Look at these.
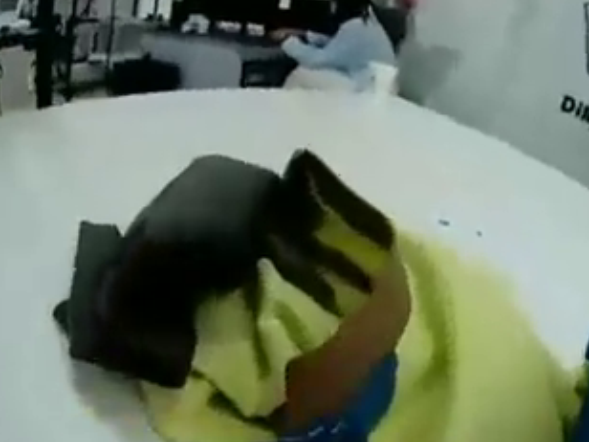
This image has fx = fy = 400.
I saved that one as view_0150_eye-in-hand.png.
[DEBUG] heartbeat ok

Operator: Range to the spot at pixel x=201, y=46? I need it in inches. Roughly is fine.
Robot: Approx. 85 in.
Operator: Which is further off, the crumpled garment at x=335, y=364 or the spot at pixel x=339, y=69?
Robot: The spot at pixel x=339, y=69.
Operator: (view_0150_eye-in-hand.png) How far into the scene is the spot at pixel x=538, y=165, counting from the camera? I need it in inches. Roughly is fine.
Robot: Approx. 28 in.
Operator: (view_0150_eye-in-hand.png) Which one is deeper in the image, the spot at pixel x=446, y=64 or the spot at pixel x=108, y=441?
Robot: The spot at pixel x=446, y=64.
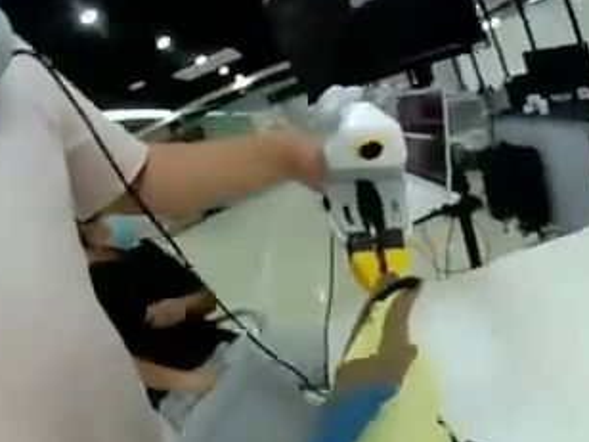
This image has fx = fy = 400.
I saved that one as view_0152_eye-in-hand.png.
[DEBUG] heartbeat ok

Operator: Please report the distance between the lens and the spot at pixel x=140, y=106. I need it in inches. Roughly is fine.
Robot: Approx. 202 in.
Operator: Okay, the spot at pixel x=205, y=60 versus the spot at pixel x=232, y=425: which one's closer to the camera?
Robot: The spot at pixel x=232, y=425.
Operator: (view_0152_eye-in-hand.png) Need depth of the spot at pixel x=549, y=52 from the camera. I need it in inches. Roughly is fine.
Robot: Approx. 90 in.
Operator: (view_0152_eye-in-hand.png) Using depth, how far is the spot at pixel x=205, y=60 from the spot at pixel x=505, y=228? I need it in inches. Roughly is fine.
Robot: Approx. 170 in.
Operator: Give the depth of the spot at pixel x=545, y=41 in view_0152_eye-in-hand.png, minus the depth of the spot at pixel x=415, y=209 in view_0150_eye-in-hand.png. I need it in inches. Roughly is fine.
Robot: 137 in.
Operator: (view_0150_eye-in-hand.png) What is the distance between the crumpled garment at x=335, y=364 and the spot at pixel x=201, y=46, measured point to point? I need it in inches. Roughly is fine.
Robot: Approx. 93 in.
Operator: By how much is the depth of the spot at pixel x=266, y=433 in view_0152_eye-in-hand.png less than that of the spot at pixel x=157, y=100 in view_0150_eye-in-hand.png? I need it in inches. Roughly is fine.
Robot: 4 in.
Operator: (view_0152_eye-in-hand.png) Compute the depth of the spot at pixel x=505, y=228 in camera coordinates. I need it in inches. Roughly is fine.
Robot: Approx. 105 in.
